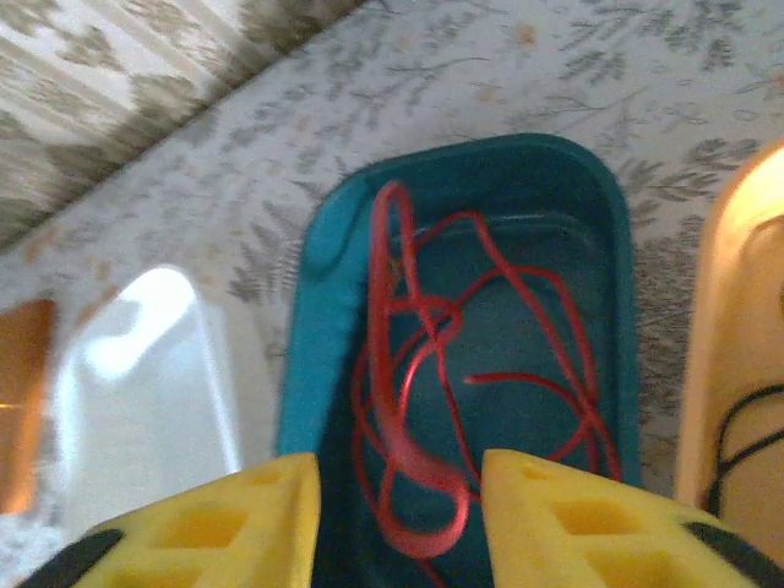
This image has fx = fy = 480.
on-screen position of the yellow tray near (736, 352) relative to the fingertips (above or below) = above
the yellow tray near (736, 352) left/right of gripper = right
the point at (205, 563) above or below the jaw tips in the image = below
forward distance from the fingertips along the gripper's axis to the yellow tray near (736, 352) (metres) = 0.102
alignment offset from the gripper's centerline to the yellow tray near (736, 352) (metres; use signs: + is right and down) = [0.145, 0.036]
